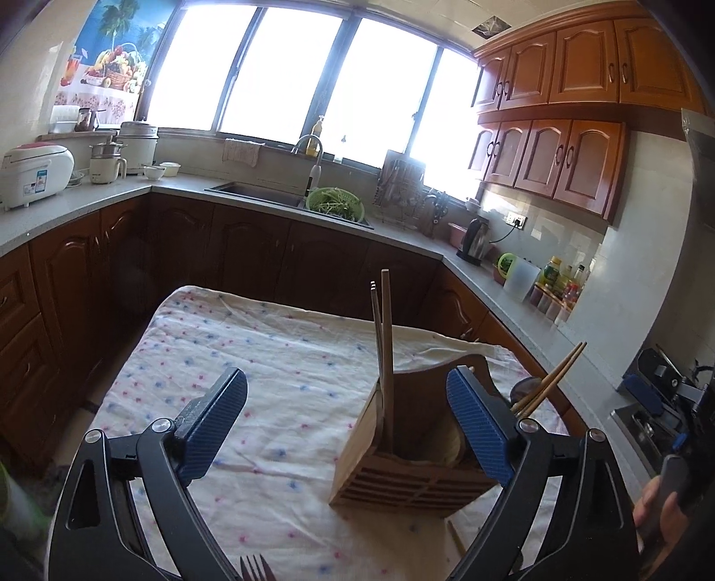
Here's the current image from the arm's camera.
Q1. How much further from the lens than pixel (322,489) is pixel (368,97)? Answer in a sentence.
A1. Pixel (368,97) is farther from the camera than pixel (322,489) by 127.9 cm.

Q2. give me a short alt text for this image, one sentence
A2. A two-jawed gripper over a cloth-covered table with a utensil holder, in a kitchen with wooden cabinets.

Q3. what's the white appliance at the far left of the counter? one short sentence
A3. It looks like a white rice cooker.

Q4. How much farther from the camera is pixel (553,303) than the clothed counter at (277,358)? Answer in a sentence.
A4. From the viewpoint, pixel (553,303) is farther than the clothed counter at (277,358) by approximately 49.5 cm.

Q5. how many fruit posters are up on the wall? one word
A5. One

